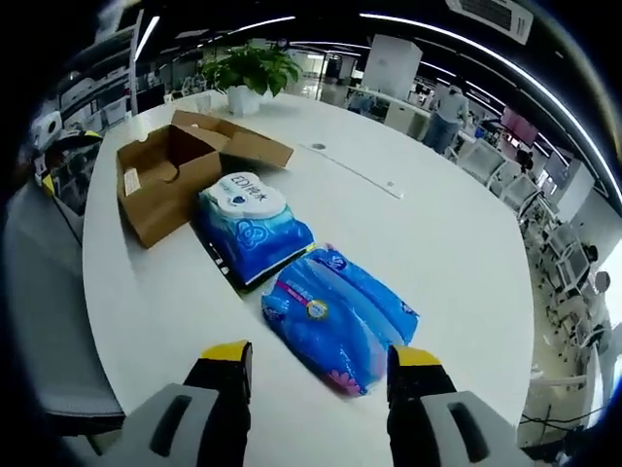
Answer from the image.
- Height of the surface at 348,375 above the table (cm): 3.8
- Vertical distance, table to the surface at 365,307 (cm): 5.9
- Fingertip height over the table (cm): 7.9
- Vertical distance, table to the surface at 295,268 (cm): 5.6
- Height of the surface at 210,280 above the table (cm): 0.0
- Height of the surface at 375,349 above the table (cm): 5.6
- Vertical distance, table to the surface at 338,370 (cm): 3.4
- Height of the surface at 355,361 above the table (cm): 4.6
